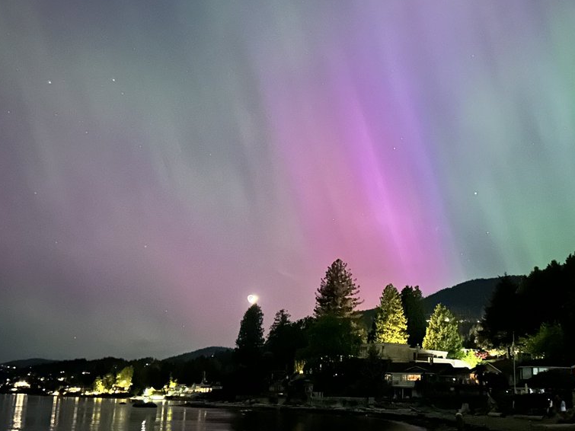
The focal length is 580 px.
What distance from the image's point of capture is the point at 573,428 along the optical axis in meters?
29.9

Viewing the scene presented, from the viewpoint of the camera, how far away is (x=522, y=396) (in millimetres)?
56326

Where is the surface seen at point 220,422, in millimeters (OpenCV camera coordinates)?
(-9062, 28252, 78113)

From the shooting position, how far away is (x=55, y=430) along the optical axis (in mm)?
63265

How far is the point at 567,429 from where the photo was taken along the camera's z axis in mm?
30399

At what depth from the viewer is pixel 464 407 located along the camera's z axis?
6311 cm

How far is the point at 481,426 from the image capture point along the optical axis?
144 ft

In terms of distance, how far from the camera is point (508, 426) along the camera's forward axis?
132 ft

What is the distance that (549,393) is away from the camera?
182 feet

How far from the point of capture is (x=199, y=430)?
61904 mm
